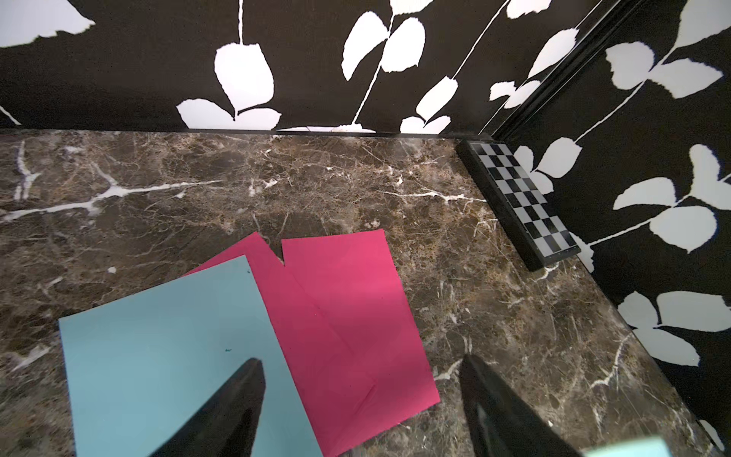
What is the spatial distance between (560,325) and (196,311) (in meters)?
0.533

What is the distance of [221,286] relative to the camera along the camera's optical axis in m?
0.268

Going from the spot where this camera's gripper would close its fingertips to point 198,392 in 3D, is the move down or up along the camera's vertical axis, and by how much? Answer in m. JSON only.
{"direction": "down", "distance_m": 0.088}

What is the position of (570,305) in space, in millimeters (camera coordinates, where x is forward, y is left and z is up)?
(463, -384, -142)

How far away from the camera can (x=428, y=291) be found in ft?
1.192

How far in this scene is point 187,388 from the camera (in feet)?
0.722

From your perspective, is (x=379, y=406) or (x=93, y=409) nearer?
(x=93, y=409)

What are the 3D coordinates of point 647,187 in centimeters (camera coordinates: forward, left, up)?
(50.9, -57.6, 6.4)

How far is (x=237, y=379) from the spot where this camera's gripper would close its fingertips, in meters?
0.041

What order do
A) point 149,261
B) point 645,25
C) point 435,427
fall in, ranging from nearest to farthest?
point 149,261 < point 435,427 < point 645,25

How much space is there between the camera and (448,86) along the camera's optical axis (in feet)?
1.658

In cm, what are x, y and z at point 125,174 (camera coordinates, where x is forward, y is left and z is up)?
(28.9, 26.4, 4.9)

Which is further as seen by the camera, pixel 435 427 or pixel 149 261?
pixel 435 427

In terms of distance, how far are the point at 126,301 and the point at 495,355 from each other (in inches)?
16.90

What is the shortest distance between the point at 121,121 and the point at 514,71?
694 millimetres

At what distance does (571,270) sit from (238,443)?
0.639 m

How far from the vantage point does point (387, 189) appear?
1.429 ft

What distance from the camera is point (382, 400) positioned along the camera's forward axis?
0.891ft

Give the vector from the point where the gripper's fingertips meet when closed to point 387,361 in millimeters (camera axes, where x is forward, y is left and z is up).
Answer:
(198, -32, -99)

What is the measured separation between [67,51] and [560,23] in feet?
2.415

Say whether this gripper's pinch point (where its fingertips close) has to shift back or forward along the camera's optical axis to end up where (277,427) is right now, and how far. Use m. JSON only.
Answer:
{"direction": "forward", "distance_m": 0.134}

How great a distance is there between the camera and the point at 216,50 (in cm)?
30.8

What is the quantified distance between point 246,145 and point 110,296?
8.94 inches

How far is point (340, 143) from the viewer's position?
44.8cm

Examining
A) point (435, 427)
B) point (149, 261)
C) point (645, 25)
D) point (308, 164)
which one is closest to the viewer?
point (149, 261)

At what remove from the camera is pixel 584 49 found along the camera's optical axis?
543 mm
